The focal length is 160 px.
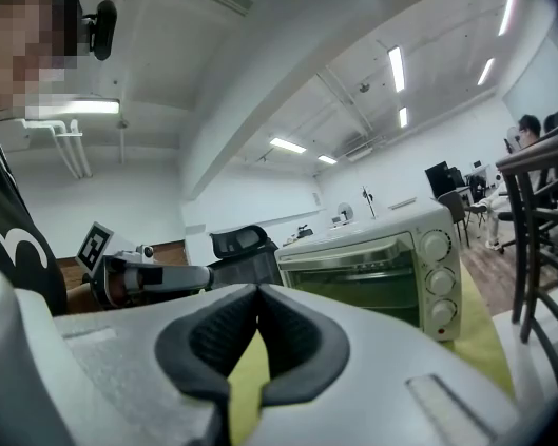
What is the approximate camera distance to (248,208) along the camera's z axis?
12.389ft

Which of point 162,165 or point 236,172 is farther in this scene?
point 236,172

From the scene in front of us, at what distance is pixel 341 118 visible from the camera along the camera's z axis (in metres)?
3.686

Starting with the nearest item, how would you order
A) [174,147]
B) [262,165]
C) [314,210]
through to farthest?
[174,147] → [262,165] → [314,210]

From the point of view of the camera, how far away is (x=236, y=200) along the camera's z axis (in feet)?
11.757

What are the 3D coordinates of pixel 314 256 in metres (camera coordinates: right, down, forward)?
(0.088, 0.083, 0.389)

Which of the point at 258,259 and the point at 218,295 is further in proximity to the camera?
the point at 258,259

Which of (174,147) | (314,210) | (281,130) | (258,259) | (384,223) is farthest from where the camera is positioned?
(314,210)

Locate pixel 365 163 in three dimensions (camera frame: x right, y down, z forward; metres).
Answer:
(3.191, -2.061, 5.249)

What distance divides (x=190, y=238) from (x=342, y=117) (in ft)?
15.504

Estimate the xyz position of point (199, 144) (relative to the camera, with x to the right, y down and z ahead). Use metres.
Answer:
(-1.146, -1.136, 1.969)

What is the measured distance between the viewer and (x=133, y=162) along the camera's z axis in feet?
6.905

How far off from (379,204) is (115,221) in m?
6.996

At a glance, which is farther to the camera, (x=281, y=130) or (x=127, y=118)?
(x=281, y=130)

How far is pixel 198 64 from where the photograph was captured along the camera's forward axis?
52.43 inches

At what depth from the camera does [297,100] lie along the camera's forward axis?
265.0cm

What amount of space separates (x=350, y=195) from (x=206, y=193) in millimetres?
5016

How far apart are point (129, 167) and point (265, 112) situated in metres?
2.740

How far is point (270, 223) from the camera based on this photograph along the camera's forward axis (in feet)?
14.057

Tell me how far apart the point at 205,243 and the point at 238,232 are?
7.511 ft

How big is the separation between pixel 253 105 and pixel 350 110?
141.35 inches

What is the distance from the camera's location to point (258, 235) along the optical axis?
37.56 inches

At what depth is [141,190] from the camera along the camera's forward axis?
7.208 ft
